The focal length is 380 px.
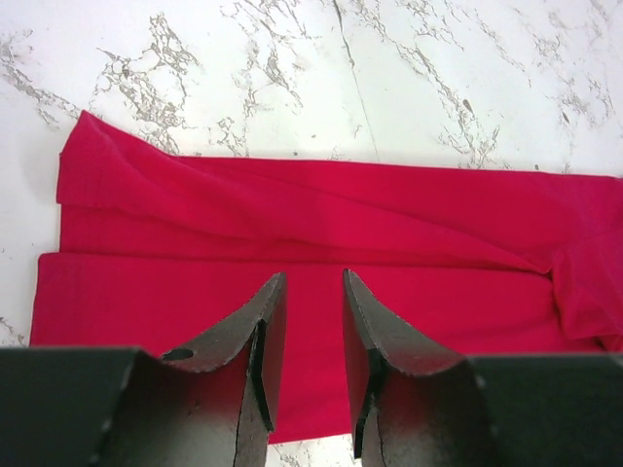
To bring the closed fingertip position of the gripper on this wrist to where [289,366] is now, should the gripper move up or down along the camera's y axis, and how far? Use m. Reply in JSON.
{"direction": "down", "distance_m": 0.073}

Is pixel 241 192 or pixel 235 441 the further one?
pixel 241 192

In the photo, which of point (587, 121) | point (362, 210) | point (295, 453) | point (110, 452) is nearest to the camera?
point (110, 452)

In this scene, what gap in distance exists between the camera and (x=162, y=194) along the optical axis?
0.262 m

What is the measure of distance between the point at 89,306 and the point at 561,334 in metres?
0.377

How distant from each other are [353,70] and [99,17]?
200mm

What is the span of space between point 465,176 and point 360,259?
0.129 m

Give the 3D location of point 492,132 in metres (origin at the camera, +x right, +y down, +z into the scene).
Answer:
(0.170, -0.099, 0.369)

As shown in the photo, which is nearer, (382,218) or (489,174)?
(382,218)

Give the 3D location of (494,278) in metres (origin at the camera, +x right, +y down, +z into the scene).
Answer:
(0.153, 0.038, 0.326)

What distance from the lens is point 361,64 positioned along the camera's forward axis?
1.106ft

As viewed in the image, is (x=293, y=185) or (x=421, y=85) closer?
(x=293, y=185)

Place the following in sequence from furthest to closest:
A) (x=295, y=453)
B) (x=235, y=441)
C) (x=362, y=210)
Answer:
(x=362, y=210) > (x=295, y=453) > (x=235, y=441)

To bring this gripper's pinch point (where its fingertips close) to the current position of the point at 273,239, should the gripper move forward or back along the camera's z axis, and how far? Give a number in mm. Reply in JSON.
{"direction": "forward", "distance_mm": 132}

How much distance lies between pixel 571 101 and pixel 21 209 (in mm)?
514

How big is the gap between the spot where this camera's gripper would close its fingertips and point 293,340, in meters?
0.135

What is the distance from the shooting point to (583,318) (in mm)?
333

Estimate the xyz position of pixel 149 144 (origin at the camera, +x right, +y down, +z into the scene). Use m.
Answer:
(-0.117, -0.063, 0.264)

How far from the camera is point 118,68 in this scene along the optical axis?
272mm

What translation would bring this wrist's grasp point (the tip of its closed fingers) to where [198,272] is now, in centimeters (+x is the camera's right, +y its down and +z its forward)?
(-8.0, 0.7, 11.1)

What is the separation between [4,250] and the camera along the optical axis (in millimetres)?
231

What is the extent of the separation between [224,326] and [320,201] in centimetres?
20.8

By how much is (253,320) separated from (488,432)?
7.2 centimetres

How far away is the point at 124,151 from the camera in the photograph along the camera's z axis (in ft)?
0.856

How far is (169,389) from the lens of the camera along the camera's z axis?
0.045 meters

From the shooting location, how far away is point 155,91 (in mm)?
277

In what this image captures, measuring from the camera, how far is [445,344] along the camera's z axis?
0.304m
